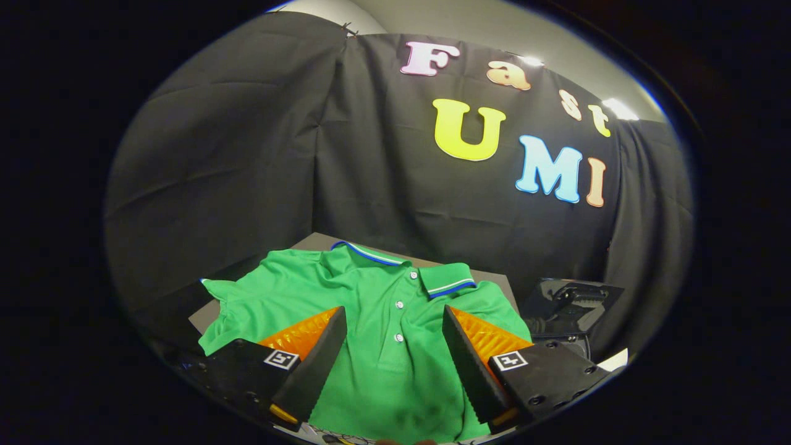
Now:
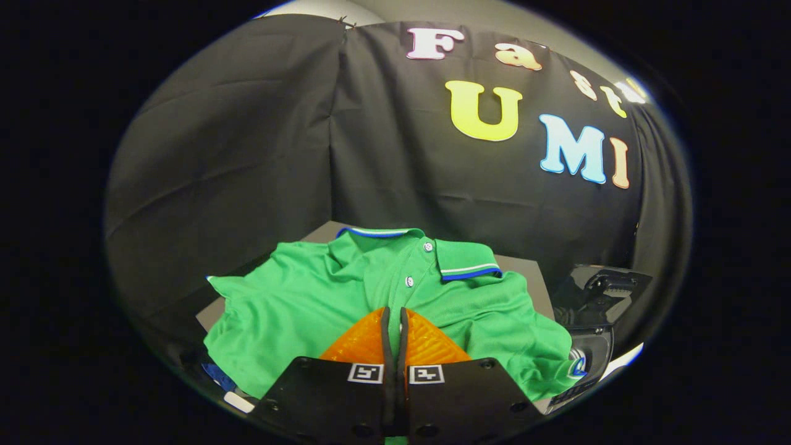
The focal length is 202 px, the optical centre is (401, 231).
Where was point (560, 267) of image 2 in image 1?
[529, 280]
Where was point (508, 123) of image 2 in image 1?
[488, 143]
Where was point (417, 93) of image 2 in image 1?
[405, 110]
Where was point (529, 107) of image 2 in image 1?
[511, 127]
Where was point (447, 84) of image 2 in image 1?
[435, 102]
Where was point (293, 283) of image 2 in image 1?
[287, 289]
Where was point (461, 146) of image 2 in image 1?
[441, 164]
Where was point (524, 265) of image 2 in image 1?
[495, 278]
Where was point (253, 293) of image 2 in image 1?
[248, 297]
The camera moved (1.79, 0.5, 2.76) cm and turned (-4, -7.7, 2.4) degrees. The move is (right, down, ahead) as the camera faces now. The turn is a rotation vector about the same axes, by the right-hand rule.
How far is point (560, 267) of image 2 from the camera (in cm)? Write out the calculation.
In image 1: (529, 280)
Lens distortion: too large to triangulate
Depth by eye ≈ 76.5 cm
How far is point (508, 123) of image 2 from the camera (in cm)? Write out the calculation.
In image 1: (488, 143)
Lens distortion: too large to triangulate
Depth by eye ≈ 62.4 cm
